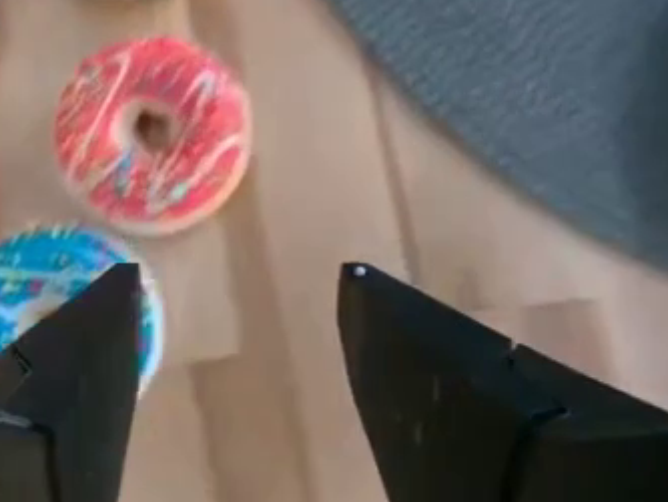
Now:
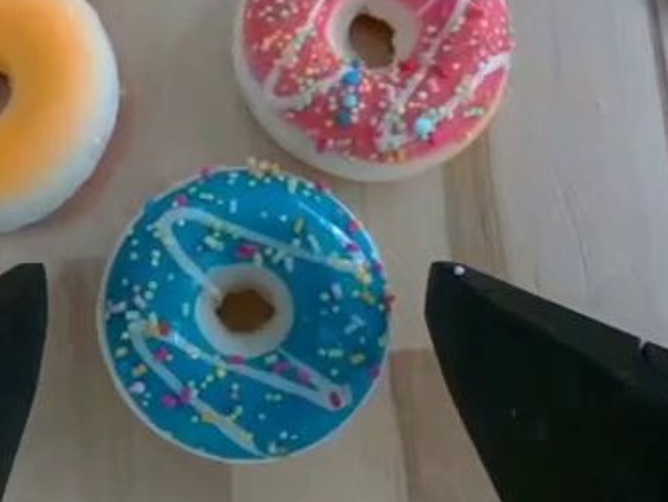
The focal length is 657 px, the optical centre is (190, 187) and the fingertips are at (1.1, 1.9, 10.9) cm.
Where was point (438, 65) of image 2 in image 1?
[186, 148]
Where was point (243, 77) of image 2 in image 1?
[56, 168]
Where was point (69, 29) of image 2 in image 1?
out of view
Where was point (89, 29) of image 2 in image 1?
out of view
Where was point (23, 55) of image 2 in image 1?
out of view
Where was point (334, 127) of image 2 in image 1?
[114, 200]
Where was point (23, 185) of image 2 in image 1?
out of view
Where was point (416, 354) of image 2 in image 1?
[216, 363]
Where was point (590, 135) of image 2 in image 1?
[332, 186]
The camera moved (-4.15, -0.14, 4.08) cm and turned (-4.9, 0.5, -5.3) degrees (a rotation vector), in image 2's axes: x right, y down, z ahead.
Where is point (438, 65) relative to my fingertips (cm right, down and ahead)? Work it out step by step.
In image 1: (186, 148)
Lens distortion: small
Corrected for the turn = (186, 148) rotated by (4.9, -0.5, 5.3) degrees = (186, 91)
Shift in x = 186 − 438 = -252 px
Pixels from centre = 186 − 190 = -4 px
Depth = (focal length × move right − pixels from centre × move ahead) ÷ shift = (657 × (-4.15) − (-4) × 4.08) ÷ (-252) = (-2726.55 − (-16.32)) ÷ (-252) = -2710.23 ÷ (-252) = 10.8 cm
Right of the camera = (x − centre x) × depth ÷ focal length = (438 − 190) × 10.8 ÷ 657 = 4.1 cm
Down from the camera = (y − centre y) × depth ÷ focal length = (65 − 187) × 10.8 ÷ 657 = -2.0 cm
From the fingertips = (right, down, depth) − fingertips = (4.1, -2.0, 10.8) − (1.1, 1.9, 10.9) = (3.0, -3.9, -0.1) cm
Between the fingers? no
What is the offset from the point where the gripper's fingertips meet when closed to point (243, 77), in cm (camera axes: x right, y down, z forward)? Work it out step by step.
In image 1: (56, 168)
Lens distortion: small
Corrected for the turn = (56, 168) rotated by (4.9, -0.5, 5.3) degrees = (54, 99)
Shift in x = 54 − 243 = -189 px
Pixels from centre = 54 − 190 = -136 px
Depth = (focal length × move right − pixels from centre × move ahead) ÷ shift = (657 × (-4.15) − (-136) × 4.08) ÷ (-189) = (-2726.55 − (-554.88)) ÷ (-189) = -2171.67 ÷ (-189) = 11.5 cm
Right of the camera = (x − centre x) × depth ÷ focal length = (243 − 190) × 11.5 ÷ 657 = 0.9 cm
Down from the camera = (y − centre y) × depth ÷ focal length = (77 − 187) × 11.5 ÷ 657 = -1.9 cm
From the fingertips = (right, down, depth) − fingertips = (0.9, -1.9, 11.5) − (1.1, 1.9, 10.9) = (-0.2, -3.8, 0.6) cm
Between the fingers? no
